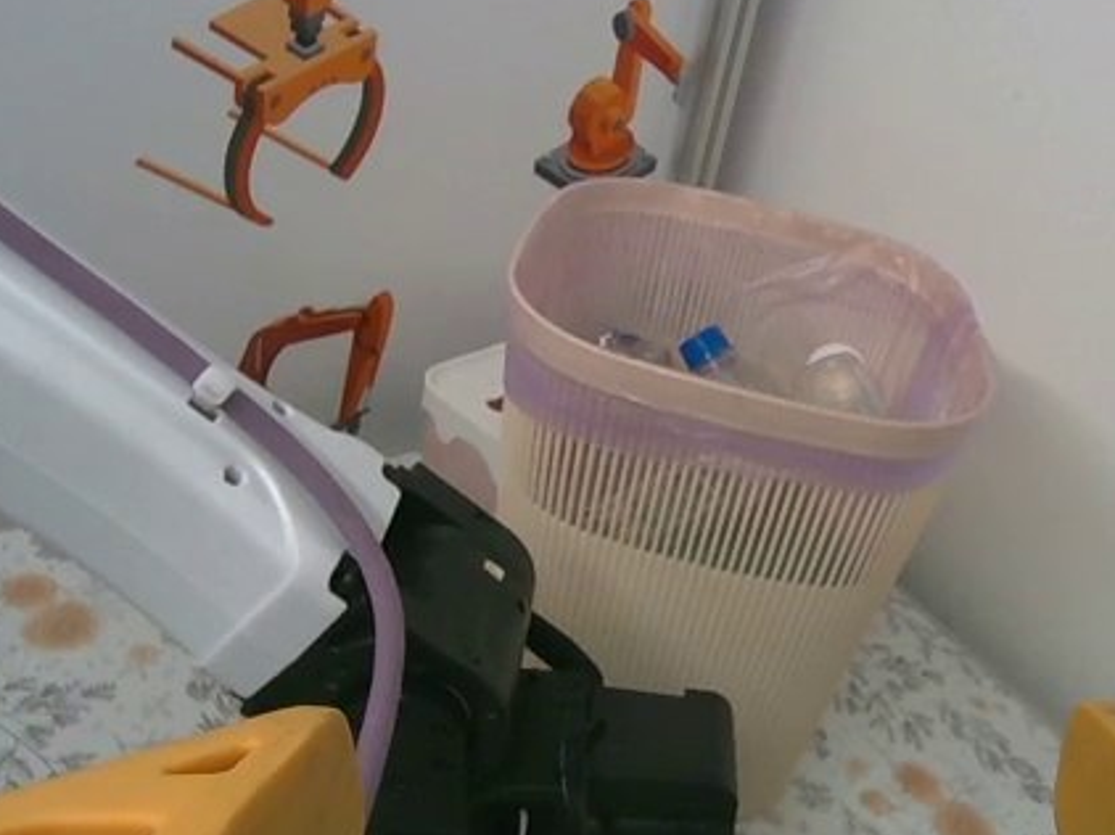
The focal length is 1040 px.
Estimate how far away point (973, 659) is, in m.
0.792
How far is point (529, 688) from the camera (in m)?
0.325
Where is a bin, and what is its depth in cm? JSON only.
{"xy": [738, 524], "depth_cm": 50.1}
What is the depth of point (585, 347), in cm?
46.0
